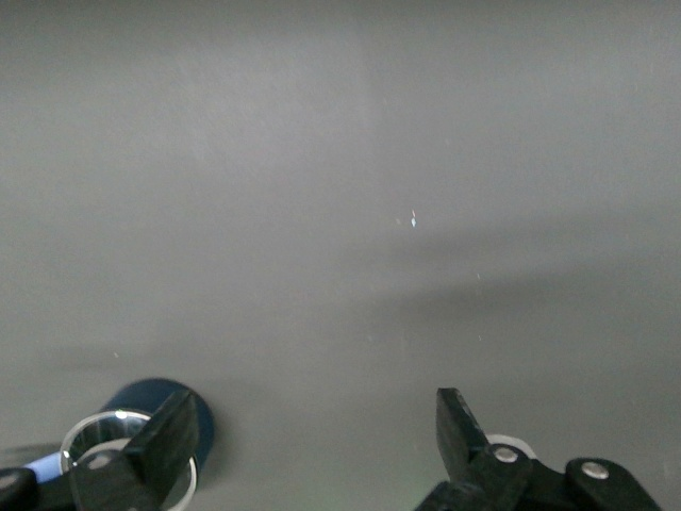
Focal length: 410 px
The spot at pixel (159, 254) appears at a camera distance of 53.1 cm.
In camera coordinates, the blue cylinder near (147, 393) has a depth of 54.1 cm.
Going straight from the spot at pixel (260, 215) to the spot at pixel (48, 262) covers 28.9 cm.
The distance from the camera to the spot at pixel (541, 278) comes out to 53.0 cm.
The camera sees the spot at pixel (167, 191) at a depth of 51.1 cm.
